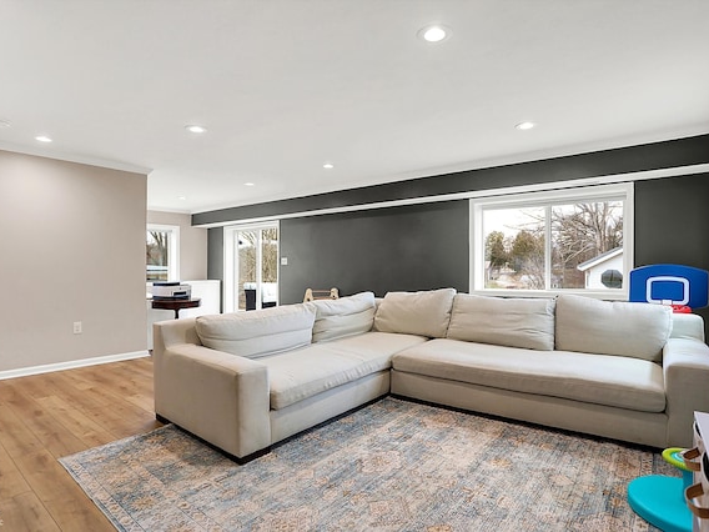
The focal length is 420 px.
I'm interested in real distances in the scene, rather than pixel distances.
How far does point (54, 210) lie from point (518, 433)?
486 cm

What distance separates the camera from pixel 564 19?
6.50 ft

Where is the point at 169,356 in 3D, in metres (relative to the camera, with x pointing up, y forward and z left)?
(-0.61, 2.83, 1.24)

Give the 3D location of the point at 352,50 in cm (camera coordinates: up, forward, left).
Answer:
(118, 229, 1)

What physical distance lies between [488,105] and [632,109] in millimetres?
1122

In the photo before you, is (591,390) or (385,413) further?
(385,413)

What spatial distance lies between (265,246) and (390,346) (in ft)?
16.4

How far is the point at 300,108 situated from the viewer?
3.14 m

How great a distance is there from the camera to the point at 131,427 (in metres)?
2.89

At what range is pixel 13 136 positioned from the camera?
3903mm

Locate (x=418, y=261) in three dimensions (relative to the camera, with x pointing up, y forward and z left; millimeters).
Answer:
(58, 5568, -865)

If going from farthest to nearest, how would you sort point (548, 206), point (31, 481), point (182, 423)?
point (548, 206)
point (182, 423)
point (31, 481)

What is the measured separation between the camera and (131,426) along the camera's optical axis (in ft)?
9.54

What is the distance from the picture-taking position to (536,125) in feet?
11.4

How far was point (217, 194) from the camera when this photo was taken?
6.73 meters

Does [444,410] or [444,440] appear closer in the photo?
[444,440]

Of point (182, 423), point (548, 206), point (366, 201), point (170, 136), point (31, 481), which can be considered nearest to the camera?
point (31, 481)

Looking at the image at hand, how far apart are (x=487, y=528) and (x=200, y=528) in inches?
47.6

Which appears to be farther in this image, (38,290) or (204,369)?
(38,290)

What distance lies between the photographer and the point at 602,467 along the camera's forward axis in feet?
7.36

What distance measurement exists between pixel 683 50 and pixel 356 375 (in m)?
2.79

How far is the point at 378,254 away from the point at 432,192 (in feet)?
4.21

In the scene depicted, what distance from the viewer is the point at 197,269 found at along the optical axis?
8.80 m
